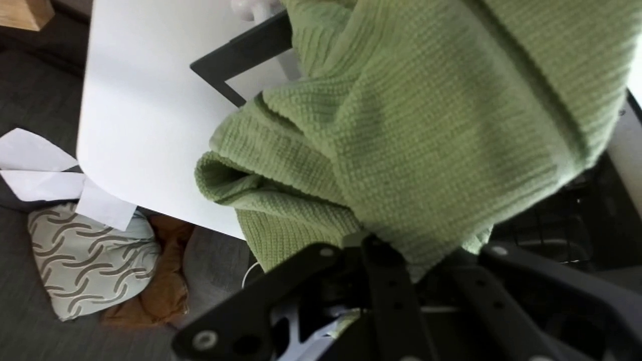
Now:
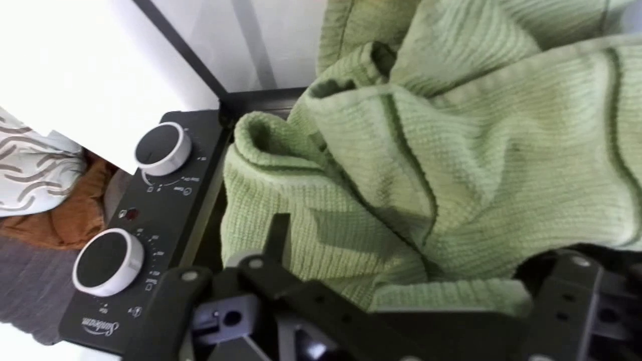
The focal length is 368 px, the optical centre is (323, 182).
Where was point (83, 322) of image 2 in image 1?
hidden
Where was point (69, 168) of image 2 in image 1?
[149, 252]
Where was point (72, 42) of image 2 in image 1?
[182, 148]
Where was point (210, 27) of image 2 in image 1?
hidden
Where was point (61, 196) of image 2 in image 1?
[147, 278]
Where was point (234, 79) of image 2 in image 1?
hidden
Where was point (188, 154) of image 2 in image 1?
hidden
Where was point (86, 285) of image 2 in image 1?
hidden
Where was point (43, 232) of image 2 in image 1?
[138, 314]
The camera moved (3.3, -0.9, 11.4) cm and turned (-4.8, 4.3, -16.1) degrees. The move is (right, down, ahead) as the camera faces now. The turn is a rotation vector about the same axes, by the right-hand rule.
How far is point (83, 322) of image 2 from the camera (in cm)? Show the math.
Match in image 1: hidden, so can't triangulate
Depth ≈ 23.0 cm
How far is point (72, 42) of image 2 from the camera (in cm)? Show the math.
Match in image 1: (182, 148)
Lens distortion: small
Corrected for the turn = (182, 148) rotated by (4.8, -4.3, 16.1) degrees = (167, 72)
Shift in x = 167 - 72 = 95 px
Pixels from centre = 167 - 323 = -156 px
Depth = (focal length · move right - pixels from centre · move ahead) / shift = (368 · 3.3 - (-156) · 11.4) / 95 = (1214.4 - (-1778.4)) / 95 = 2992.8 / 95 = 31.5 cm
